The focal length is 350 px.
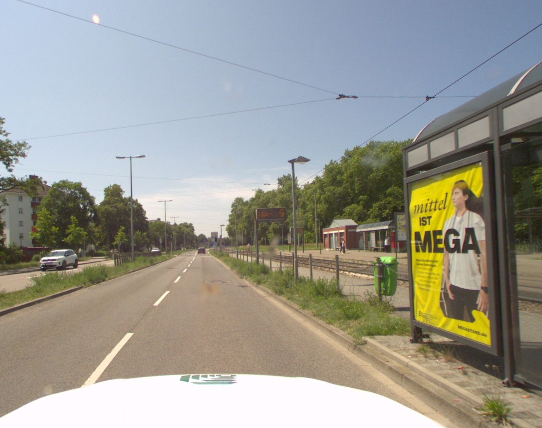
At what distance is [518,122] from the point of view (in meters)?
3.44

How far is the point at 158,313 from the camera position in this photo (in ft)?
24.9

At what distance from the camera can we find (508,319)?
141 inches

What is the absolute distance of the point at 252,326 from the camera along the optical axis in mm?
6580

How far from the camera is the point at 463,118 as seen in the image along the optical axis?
3.98 m

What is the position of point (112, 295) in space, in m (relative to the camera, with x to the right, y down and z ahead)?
(-5.22, 2.62, 10.43)

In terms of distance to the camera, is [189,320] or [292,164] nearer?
[189,320]

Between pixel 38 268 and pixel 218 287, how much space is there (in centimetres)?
2621

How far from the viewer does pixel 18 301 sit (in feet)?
27.1

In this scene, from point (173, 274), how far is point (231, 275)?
3532 mm

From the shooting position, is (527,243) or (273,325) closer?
(273,325)

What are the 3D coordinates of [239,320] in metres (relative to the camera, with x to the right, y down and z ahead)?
(-0.69, 2.17, 6.98)

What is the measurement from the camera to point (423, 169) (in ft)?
16.5

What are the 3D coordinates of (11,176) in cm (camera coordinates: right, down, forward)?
(-2701, -403, 3198)

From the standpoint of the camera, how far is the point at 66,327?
5.96m

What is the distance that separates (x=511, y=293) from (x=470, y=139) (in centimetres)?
149

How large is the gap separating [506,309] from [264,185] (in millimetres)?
22384

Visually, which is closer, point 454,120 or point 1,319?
point 454,120

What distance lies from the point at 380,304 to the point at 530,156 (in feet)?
10.4

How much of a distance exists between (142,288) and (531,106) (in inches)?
485

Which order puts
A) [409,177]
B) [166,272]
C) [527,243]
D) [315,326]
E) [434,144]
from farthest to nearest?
[527,243] → [166,272] → [315,326] → [409,177] → [434,144]

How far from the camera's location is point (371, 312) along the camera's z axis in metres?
6.63

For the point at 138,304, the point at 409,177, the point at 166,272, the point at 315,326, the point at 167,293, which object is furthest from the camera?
the point at 166,272
